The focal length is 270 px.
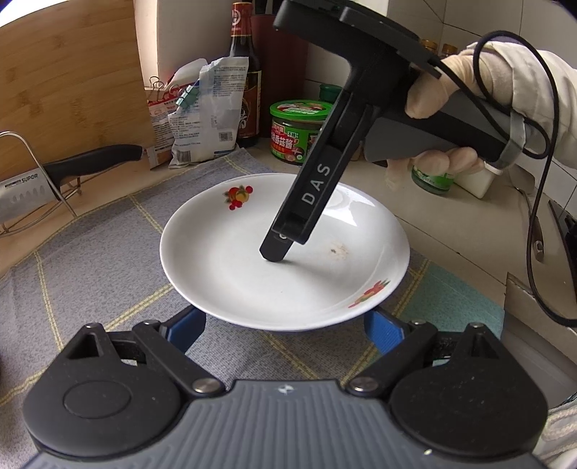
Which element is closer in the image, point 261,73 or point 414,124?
point 414,124

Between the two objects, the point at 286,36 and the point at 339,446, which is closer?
the point at 339,446

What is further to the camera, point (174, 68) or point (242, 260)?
point (174, 68)

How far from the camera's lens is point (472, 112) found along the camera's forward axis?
134 millimetres

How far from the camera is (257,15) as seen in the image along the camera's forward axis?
0.307 meters

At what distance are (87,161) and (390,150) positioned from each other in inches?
11.97

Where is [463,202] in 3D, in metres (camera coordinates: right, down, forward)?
(0.296, -0.067, 0.375)

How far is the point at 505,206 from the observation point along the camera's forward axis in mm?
394

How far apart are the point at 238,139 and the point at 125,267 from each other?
0.280 metres

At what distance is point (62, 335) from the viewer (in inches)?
6.31

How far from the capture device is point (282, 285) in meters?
0.169

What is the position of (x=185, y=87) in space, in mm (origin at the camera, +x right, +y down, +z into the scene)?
(-151, -235, 338)

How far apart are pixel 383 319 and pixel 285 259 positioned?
0.302 ft

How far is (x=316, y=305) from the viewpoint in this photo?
0.156 m

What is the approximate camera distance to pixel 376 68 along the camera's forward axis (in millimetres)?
116

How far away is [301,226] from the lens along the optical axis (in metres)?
0.160

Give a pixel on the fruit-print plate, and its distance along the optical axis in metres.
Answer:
[231,274], 0.172 metres

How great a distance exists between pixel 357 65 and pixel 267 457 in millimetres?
162
